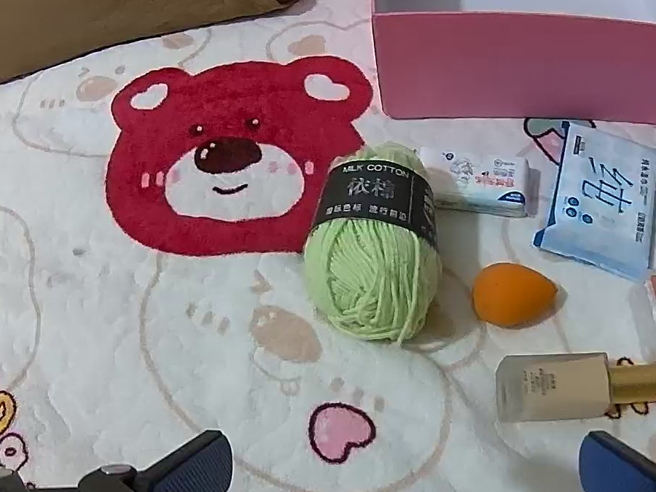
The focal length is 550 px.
### I'm about to grab the green yarn ball at (369,257). How wide is it? I need it in cm. No need to be exact. Return JSON.
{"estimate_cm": 8}

### What is the distance between the camera and the orange teardrop sponge at (513,294)? I need it in cm. No need to be exact. Return JSON.
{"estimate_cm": 32}

### What's the camera's distance to the empty pink cardboard box at (548,64)? I need it in cm. No need to be exact. Return JSON.
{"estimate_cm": 35}

### Tell me the actual length of the green yarn ball at (369,257). I need it in cm. No need to be exact. Return JSON.
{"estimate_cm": 12}

### So how far away from us is the bear-print bed blanket at (30,312) in this picture? I need it in cm. No need to be exact. Return JSON.
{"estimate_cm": 35}

### Looking at the orange teardrop sponge at (513,294), how wide is it? I need it in cm. No need to be exact. Return JSON.
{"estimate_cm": 4}

